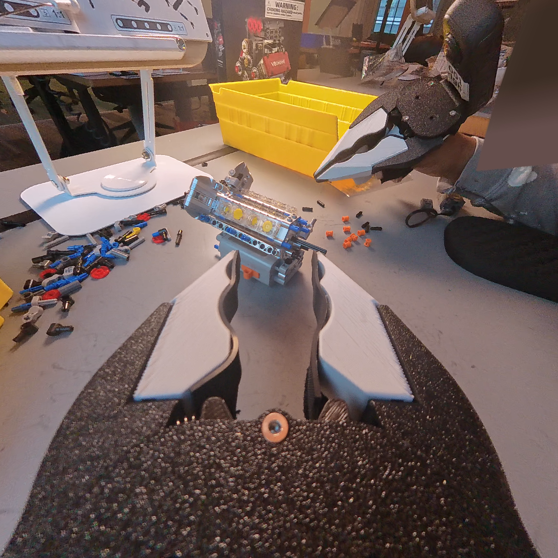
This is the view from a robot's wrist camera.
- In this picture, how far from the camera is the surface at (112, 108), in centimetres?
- 241.9 cm
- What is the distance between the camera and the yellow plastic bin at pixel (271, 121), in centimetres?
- 40.4 cm
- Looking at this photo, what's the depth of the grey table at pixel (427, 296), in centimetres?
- 24.9 cm
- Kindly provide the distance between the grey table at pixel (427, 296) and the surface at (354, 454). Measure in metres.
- 0.247 m
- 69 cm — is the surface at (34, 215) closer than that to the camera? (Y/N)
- Y
